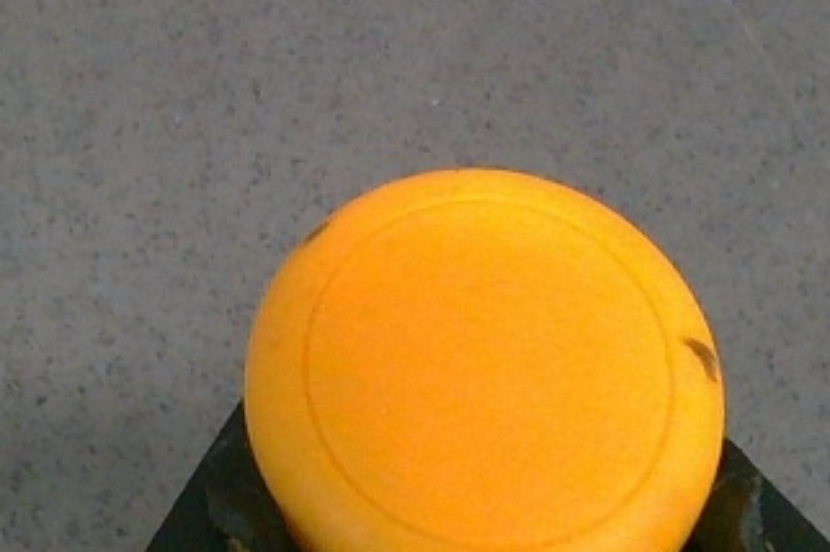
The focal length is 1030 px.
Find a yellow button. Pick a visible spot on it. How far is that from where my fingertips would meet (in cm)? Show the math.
Where the fingertips would meet: at (453, 351), depth ≈ 10.2 cm
Yellow button: at (485, 383), depth ≈ 7.6 cm
Ahead = object depth - fingertip depth = 7.6 - 10.2 = -2.6 cm
Right of the fingertips ≈ 0.0 cm
Down from the fingertips ≈ -0.2 cm
Total distance = √(ahead² + right² + down²) = √((-2.6)² + 0.0² + (-0.2)²) = 2.6 cm
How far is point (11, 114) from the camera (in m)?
0.31
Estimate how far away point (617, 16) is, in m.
0.42
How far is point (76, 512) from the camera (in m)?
0.25
